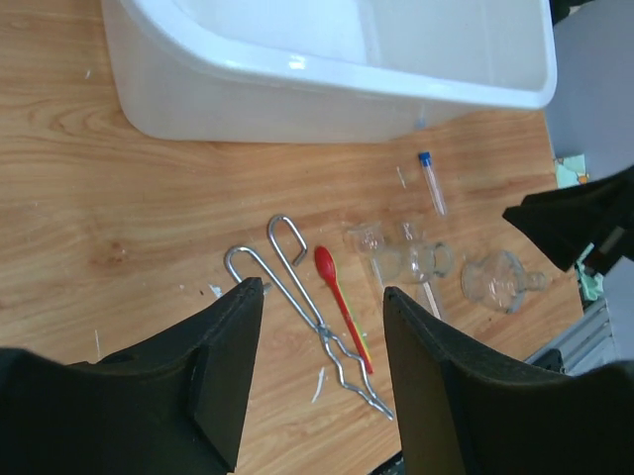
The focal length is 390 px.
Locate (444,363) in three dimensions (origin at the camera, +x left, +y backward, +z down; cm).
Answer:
(-2.4, -7.5, 2.4)

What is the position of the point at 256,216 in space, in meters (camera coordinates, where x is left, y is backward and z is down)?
(0.061, -0.351, -0.022)

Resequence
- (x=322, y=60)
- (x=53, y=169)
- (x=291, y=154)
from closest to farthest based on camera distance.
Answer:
(x=322, y=60) → (x=53, y=169) → (x=291, y=154)

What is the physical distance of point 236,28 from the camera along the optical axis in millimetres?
352

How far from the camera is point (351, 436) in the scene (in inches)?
15.27

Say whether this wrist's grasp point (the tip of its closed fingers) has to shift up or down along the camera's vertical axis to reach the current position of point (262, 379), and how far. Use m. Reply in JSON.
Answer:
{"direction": "down", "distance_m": 0.104}

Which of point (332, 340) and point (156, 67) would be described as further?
point (332, 340)

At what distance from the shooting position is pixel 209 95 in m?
0.220

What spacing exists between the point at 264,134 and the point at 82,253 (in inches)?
6.50

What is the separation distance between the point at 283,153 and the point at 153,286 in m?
0.169

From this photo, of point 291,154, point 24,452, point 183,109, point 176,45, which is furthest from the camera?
point 291,154

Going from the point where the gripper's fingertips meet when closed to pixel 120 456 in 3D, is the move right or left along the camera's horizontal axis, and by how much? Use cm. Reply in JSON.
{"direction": "left", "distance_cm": 2.8}

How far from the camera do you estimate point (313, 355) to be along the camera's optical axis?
37.2 centimetres

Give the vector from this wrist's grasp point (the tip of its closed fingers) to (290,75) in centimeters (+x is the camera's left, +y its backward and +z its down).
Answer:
(1.4, -2.4, -9.3)

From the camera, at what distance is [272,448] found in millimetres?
341

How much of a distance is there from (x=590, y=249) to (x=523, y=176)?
12.44 inches

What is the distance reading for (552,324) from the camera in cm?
62.1

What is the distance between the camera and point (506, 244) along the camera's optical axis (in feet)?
1.856

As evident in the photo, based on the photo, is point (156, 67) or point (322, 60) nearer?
point (322, 60)

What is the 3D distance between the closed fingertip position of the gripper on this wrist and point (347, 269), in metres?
0.255

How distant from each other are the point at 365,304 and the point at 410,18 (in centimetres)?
30.4

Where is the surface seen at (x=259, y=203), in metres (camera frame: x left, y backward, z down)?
(0.059, -0.354, -0.034)

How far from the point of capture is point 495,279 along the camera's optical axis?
0.463 metres

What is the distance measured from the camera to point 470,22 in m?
0.355

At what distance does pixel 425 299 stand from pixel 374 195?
13.9 centimetres

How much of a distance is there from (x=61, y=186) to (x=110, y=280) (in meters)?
0.074

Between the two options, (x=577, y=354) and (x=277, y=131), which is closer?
(x=277, y=131)
